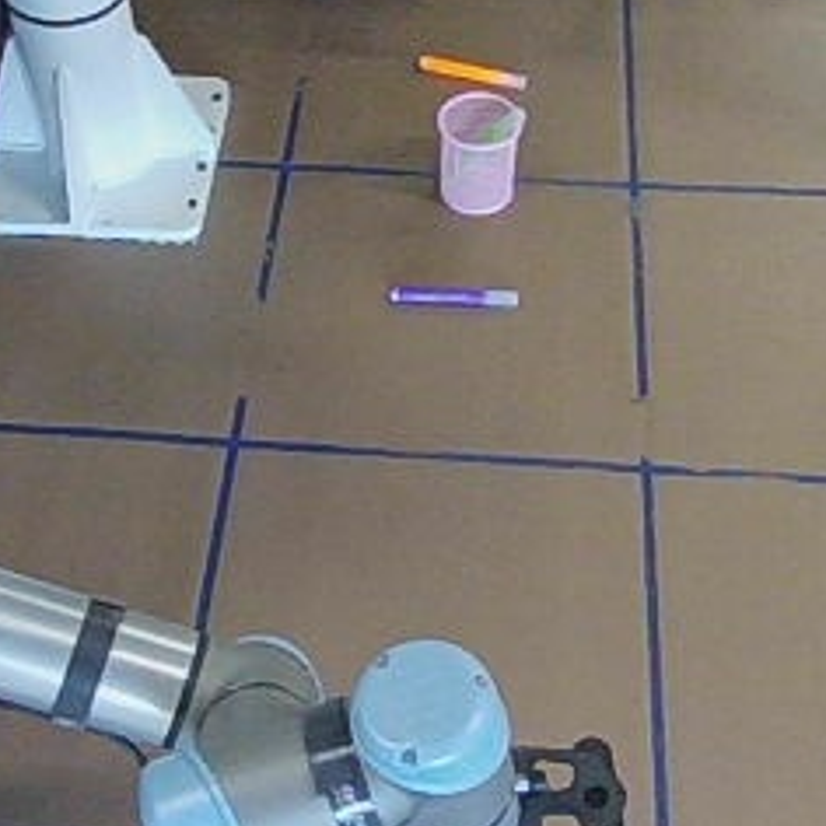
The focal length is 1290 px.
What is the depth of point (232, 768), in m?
0.658
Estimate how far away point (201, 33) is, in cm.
162.5
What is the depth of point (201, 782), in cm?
65.6
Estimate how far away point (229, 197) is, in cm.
144.7
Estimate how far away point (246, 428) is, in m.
1.265
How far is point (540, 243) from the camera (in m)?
1.406
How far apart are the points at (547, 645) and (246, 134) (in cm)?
74.1
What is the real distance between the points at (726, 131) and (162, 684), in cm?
105.7
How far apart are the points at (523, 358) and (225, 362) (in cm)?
30.2
